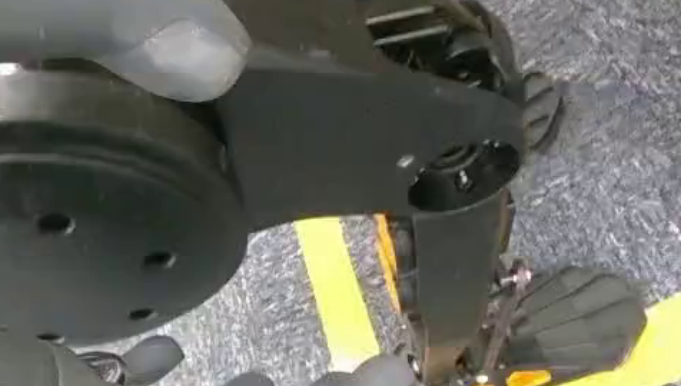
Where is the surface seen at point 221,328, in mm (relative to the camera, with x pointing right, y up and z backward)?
(-174, -195, -873)

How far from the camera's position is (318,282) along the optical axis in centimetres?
80.9

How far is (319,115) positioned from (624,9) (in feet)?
1.903

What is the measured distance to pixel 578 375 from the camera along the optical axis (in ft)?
1.896

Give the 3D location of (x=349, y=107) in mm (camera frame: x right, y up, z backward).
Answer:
(2, 29, -218)

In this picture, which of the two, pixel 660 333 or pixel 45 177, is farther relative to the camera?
pixel 660 333

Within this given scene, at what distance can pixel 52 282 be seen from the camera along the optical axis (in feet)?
0.546

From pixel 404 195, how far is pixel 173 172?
0.141 meters

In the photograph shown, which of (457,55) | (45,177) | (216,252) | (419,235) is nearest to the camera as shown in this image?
(45,177)

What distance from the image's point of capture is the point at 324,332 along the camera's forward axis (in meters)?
0.778

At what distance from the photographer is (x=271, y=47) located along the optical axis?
19.2cm

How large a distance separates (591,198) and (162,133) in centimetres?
56.3

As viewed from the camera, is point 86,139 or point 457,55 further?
point 457,55

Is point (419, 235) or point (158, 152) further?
point (419, 235)

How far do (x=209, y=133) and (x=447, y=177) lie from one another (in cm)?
14.7

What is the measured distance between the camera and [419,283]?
1.228 ft

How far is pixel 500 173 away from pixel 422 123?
6.7cm

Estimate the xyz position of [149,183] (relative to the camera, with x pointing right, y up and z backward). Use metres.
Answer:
(-0.049, 0.002, -0.153)

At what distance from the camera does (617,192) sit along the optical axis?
62.8 cm

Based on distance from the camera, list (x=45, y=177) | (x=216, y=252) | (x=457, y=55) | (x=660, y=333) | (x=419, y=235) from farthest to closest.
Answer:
(x=660, y=333)
(x=419, y=235)
(x=457, y=55)
(x=216, y=252)
(x=45, y=177)

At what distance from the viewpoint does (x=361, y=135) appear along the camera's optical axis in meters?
0.232

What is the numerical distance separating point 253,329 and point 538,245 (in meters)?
0.391

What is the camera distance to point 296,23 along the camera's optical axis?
208 mm
